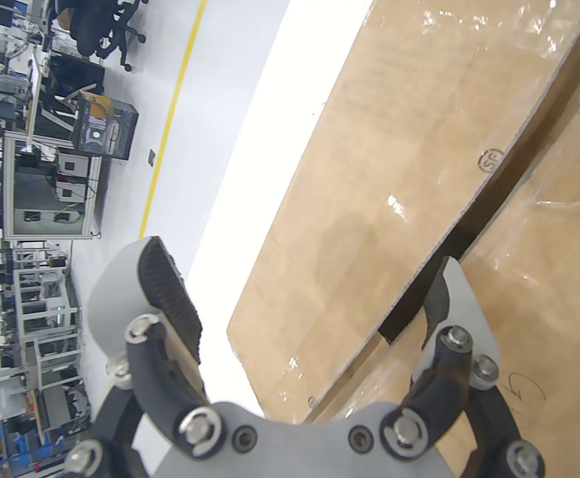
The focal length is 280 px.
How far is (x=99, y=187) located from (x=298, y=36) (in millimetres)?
3544

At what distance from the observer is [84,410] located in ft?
12.796

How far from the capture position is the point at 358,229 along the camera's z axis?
16.7 cm

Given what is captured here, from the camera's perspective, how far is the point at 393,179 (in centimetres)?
15.0

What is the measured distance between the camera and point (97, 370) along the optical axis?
3454mm

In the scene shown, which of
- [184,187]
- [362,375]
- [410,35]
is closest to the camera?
[410,35]

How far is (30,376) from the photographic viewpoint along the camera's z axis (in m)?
3.715

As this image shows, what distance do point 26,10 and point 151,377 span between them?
5845 millimetres

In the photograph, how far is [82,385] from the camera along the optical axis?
4.099 m

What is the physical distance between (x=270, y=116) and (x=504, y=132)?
39.8 cm

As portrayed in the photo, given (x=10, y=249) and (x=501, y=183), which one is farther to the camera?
(x=10, y=249)

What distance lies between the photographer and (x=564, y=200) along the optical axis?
0.101 metres

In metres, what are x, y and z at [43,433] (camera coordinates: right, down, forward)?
(-3.404, 2.666, 3.563)

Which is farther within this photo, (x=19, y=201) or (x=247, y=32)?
(x=19, y=201)

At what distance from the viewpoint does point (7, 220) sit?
2.618 m

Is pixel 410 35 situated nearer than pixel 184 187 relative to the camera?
Yes

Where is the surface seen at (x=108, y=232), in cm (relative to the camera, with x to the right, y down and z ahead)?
(-194.2, -7.3, 299.3)

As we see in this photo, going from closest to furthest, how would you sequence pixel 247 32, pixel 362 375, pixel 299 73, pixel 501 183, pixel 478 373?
pixel 478 373 < pixel 501 183 < pixel 362 375 < pixel 299 73 < pixel 247 32

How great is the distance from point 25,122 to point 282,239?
3288 millimetres

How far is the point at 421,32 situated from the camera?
14.0cm

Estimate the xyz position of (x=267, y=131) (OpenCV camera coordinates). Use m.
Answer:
(-0.036, -0.179, 0.459)

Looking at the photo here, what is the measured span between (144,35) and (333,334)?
3.074 meters

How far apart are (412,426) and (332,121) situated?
0.174 meters
